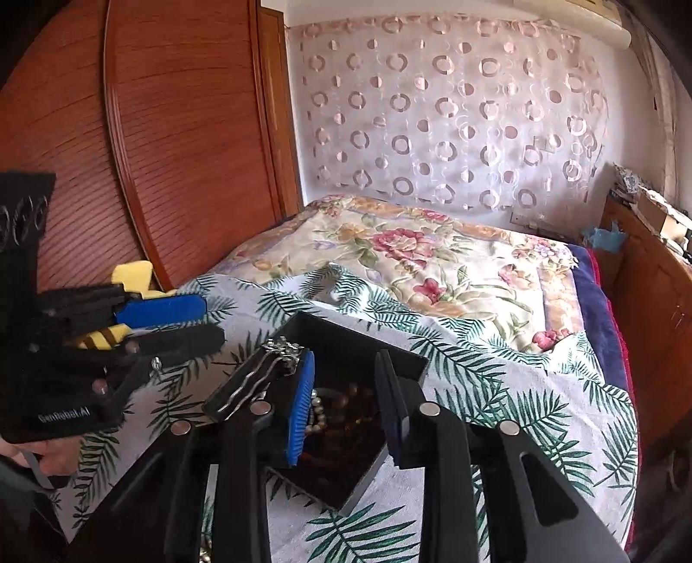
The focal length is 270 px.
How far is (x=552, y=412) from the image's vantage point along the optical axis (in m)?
0.18

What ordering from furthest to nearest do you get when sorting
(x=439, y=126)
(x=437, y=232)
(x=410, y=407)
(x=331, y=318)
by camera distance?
(x=439, y=126), (x=437, y=232), (x=331, y=318), (x=410, y=407)

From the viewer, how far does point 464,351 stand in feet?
0.84

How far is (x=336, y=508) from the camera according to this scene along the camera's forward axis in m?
0.11

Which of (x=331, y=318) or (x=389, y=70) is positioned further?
(x=389, y=70)

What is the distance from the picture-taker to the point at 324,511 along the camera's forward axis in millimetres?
150

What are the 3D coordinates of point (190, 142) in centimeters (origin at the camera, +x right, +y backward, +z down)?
(-56.8, -74.8, -55.3)

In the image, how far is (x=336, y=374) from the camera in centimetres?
23.5

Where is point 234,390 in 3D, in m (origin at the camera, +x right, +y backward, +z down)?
(-0.088, -0.192, 0.079)

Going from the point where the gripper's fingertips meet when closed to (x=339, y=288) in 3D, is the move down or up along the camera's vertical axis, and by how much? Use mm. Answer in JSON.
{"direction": "up", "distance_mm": 47}

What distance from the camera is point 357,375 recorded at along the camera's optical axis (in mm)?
225

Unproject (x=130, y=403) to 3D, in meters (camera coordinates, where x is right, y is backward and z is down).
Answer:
(-0.259, -0.223, 0.135)

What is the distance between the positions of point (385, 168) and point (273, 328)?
73.79 inches

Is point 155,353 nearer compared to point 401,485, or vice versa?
point 155,353

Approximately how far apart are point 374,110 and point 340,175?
0.63 metres

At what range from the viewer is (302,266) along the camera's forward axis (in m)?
0.91

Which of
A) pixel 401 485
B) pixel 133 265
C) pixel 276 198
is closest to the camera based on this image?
pixel 401 485

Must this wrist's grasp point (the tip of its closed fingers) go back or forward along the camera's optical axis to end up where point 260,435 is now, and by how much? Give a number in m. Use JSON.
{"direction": "back", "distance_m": 0.058}

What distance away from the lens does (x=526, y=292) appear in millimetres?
739

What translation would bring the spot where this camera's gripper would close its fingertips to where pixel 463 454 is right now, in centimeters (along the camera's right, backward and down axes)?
(3.2, 7.1, 0.8)

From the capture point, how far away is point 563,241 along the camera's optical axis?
135.9 cm

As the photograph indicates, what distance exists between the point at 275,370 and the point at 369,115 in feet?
6.51

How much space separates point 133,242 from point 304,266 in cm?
62.6

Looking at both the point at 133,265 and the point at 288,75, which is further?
the point at 288,75

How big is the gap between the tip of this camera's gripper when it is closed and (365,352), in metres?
0.09

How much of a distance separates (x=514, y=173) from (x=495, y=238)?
33.80 inches

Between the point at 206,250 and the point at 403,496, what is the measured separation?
107.0 cm
